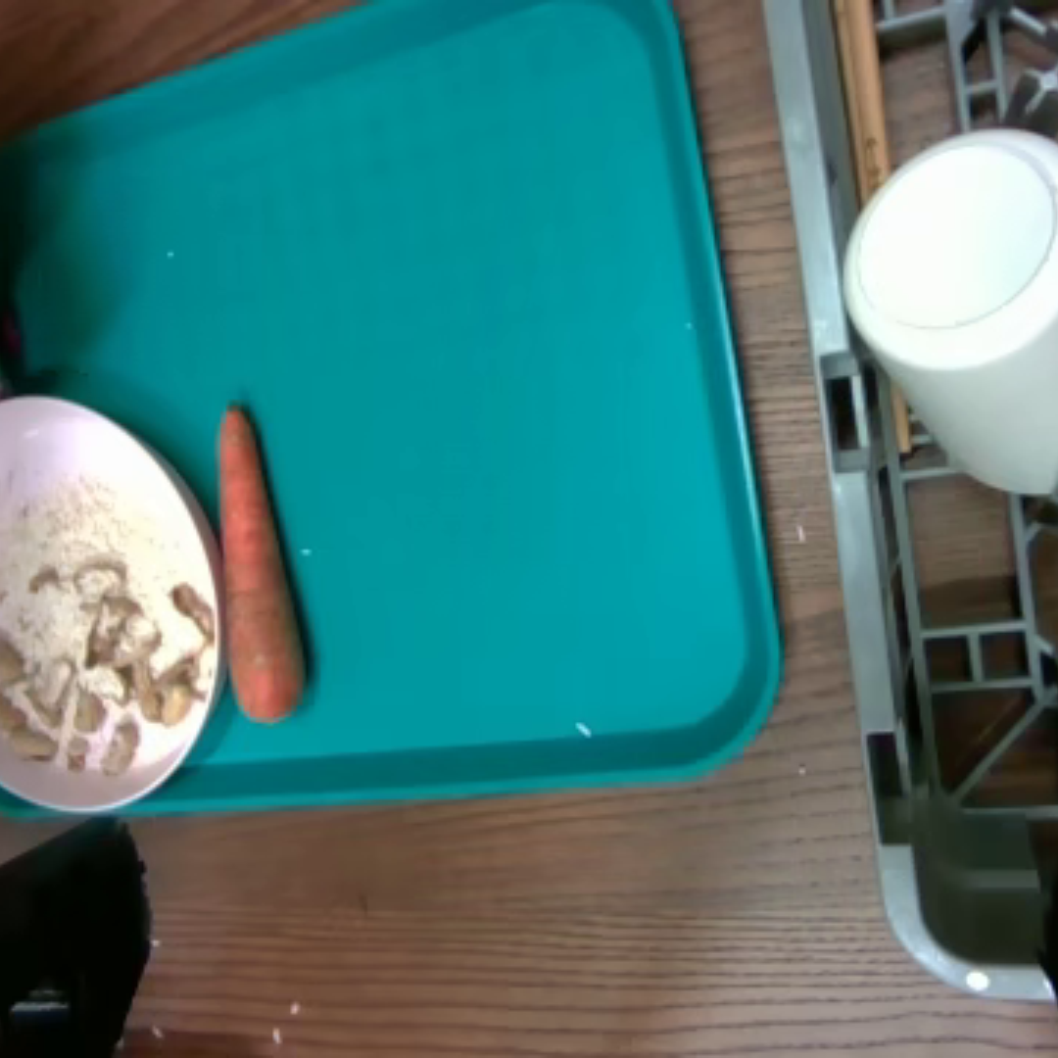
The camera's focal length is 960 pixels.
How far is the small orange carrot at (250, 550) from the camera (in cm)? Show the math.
Physical size ≈ 13.0 cm
Edges: (230, 407), (275, 721)
Size in the image = √((275 - 230)² + (721 - 407)²) = 317 px
Depth = focal length × physical size / size in the image = 960 × 13.0 / 317 = 39.4 cm
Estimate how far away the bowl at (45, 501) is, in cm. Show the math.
Physical size ≈ 18.6 cm
Edges: (58, 401), (58, 809)
Size in the image = 809 - 401 = 408 px
Depth = focal length × physical size / size in the image = 960 × 18.6 / 408 = 43.8 cm
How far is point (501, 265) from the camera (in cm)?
36.2
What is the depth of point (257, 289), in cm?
39.5
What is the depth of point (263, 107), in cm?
38.6
